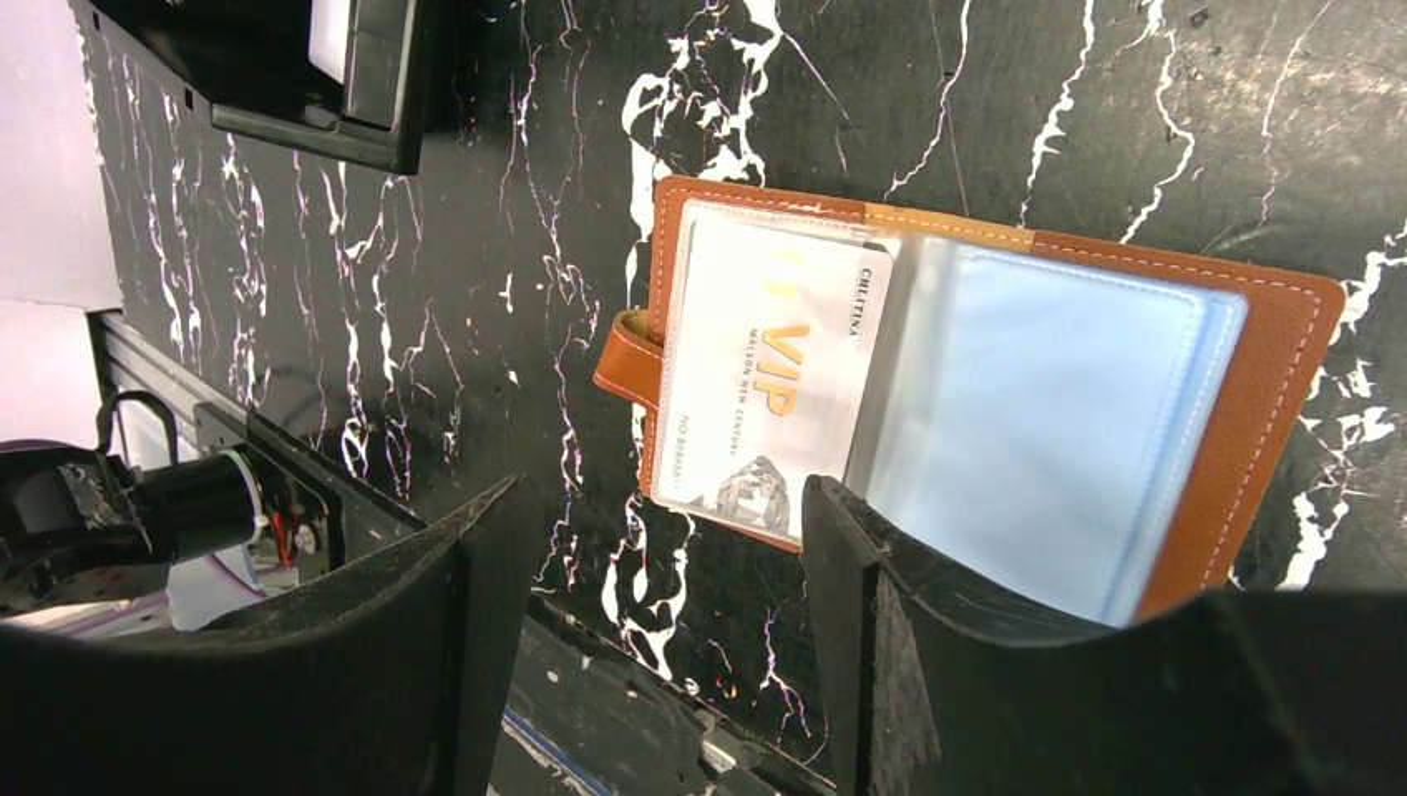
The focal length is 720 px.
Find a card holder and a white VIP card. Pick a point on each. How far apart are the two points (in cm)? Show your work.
Card holder: at (1233, 377), depth ~ 14.7 cm
White VIP card: at (778, 305), depth ~ 19.2 cm
Difference in the image plane ~ 9.2 cm
Depth difference = 19.2 - 14.7 = 4.5 cm
Distance = sqrt(difference in the image plane**2 + depth difference**2) = sqrt(9.2**2 + 4.5**2) = 10.2 cm
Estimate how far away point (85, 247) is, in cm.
61.2
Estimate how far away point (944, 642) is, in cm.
6.5
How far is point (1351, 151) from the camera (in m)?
0.133
